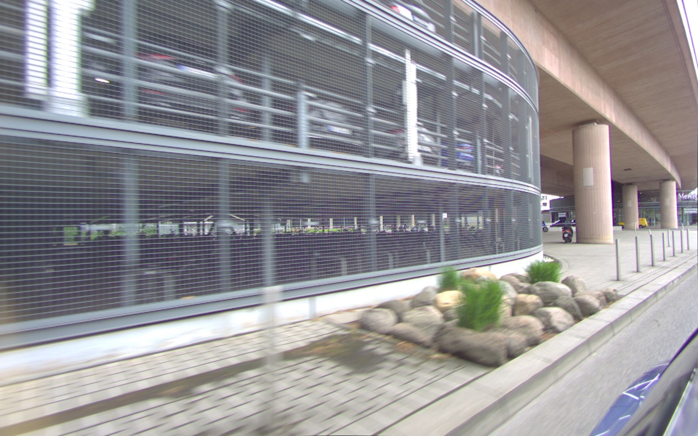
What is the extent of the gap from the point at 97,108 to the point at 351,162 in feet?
10.8

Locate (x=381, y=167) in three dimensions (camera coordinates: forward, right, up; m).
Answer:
(6.00, 0.61, 0.74)

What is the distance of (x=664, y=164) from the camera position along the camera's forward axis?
4468 centimetres

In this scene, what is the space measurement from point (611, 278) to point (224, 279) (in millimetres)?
9658

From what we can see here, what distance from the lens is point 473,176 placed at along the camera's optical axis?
7903 mm

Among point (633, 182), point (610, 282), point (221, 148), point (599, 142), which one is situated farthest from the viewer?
point (633, 182)

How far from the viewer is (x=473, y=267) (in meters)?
7.35

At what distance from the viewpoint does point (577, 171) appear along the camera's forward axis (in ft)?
78.1

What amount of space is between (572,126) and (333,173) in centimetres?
2606

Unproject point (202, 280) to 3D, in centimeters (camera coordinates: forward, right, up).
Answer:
(1006, -396, -179)

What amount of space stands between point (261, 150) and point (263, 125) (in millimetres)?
567

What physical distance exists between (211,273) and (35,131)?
8.83 metres

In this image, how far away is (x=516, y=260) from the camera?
9197mm

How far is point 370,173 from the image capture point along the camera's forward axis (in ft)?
19.4

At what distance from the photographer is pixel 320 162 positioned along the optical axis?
519cm

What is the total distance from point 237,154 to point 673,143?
5743 cm

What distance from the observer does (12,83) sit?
10.3 feet

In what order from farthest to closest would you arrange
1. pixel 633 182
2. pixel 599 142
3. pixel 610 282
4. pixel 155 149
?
pixel 633 182
pixel 599 142
pixel 610 282
pixel 155 149

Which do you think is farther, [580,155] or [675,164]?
[675,164]

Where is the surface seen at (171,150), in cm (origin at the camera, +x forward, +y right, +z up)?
(390, -187, 66)

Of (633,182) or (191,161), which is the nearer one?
(191,161)

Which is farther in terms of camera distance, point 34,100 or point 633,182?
point 633,182

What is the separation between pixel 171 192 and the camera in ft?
29.2
